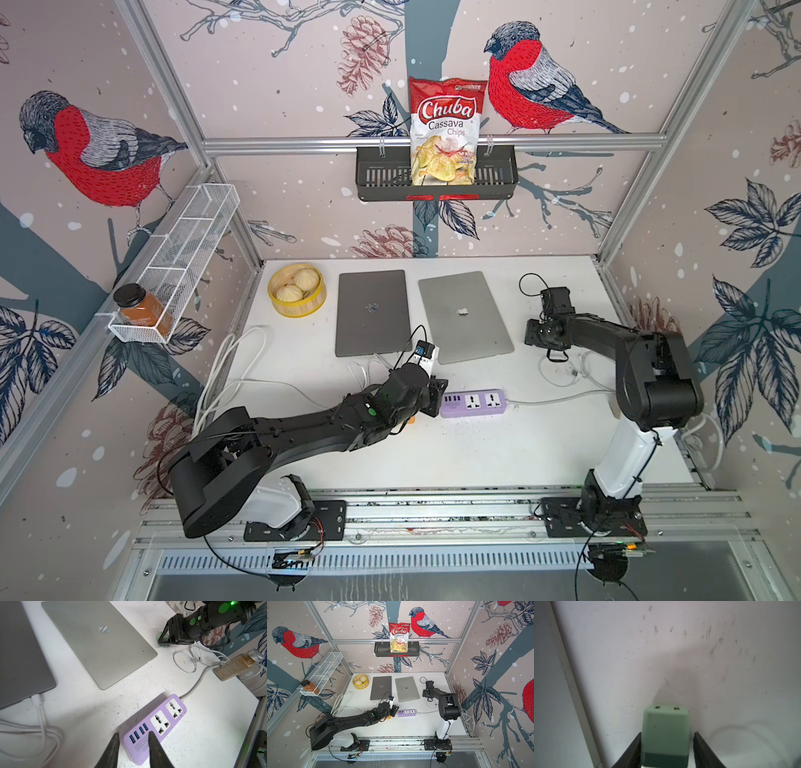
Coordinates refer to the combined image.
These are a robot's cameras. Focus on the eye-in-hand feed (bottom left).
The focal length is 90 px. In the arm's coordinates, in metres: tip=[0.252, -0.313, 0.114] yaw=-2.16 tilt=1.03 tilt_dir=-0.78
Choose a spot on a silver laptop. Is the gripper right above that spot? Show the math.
Silver laptop: at (100, 641)
Going straight down, the gripper lands at: (117, 738)
Gap right in the picture ~ -0.065 m
Gap up in the picture ~ 0.216 m
Picture right, in the arm's axes = (cos(yaw), sin(yaw)) = (cos(-2.16), sin(-2.16)) = (-0.556, -0.831)
Picture up, in the arm's axes = (-sin(yaw), cos(yaw)) = (0.831, -0.556)
Move = gap right * picture right + gap up * picture up = -0.065 * (-0.556, -0.831) + 0.216 * (0.831, -0.556) = (0.216, -0.066) m
New position = tip + move = (0.252, -0.313) + (0.216, -0.066) = (0.468, -0.379) m
Distance to move = sqrt(0.216**2 + (-0.066)**2) = 0.226 m
Lined up (within 0.02 m)? 0.226 >= 0.02, so no
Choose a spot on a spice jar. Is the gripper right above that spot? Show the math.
Spice jar: at (238, 664)
Going straight down, the gripper lands at: (117, 738)
Gap right in the picture ~ 0.370 m
Gap up in the picture ~ 0.199 m
Picture right, in the arm's axes = (cos(yaw), sin(yaw)) = (cos(-2.16), sin(-2.16)) = (-0.556, -0.831)
Picture up, in the arm's axes = (-sin(yaw), cos(yaw)) = (0.831, -0.556)
Move = gap right * picture right + gap up * picture up = 0.370 * (-0.556, -0.831) + 0.199 * (0.831, -0.556) = (-0.040, -0.418) m
New position = tip + move = (0.252, -0.313) + (-0.040, -0.418) = (0.212, -0.731) m
Distance to move = sqrt((-0.040)**2 + (-0.418)**2) = 0.420 m
Lined up (within 0.02 m)? 0.420 >= 0.02, so no
